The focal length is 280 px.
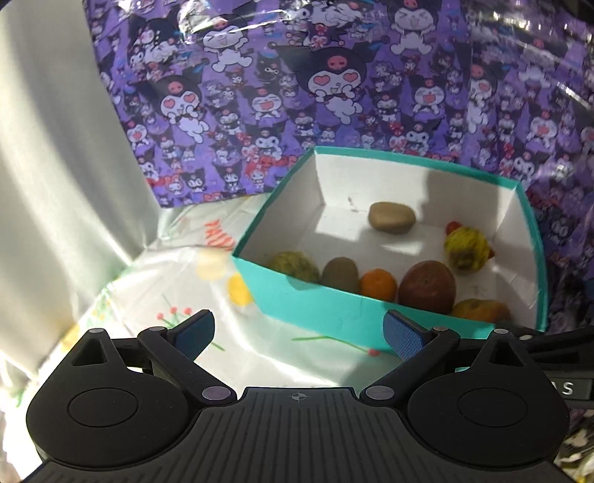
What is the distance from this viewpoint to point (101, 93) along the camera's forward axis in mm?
283

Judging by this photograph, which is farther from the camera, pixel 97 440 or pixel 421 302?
pixel 421 302

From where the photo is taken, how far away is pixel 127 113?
322 millimetres

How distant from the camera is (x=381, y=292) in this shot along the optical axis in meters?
0.290

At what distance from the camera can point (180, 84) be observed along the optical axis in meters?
0.295

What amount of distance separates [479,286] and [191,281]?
401 millimetres

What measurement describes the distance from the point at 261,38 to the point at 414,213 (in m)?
0.305

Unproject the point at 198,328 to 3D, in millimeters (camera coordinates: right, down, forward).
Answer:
(-46, 39, 120)

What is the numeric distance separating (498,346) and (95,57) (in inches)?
19.72

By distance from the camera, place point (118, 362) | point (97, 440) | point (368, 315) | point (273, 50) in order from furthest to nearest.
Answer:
point (273, 50) → point (368, 315) → point (118, 362) → point (97, 440)

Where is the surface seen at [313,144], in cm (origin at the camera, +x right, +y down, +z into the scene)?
(2.2, -14.0, 37.0)

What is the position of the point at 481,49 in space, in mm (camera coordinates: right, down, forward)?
(248, -264, 240)

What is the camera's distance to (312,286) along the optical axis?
222 millimetres

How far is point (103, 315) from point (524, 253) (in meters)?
0.598

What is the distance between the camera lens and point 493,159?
0.995 ft

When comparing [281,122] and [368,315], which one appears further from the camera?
[281,122]

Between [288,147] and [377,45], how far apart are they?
0.619 feet

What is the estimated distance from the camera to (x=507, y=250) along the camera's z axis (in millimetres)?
281

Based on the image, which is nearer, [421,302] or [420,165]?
[421,302]

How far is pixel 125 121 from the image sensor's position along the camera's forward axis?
332mm

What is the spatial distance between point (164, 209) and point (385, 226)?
1.241ft

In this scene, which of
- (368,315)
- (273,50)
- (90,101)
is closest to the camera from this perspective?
(368,315)

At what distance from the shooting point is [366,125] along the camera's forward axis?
33.9 centimetres
